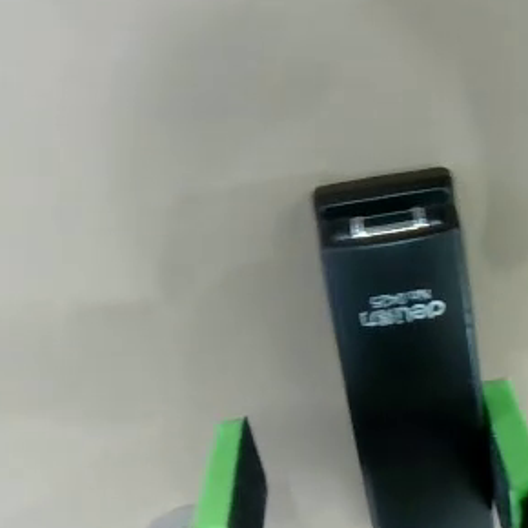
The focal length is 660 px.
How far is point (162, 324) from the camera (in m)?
0.154
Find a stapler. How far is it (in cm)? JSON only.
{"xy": [403, 401], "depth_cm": 13.6}
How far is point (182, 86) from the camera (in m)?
0.132
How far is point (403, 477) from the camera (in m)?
0.139
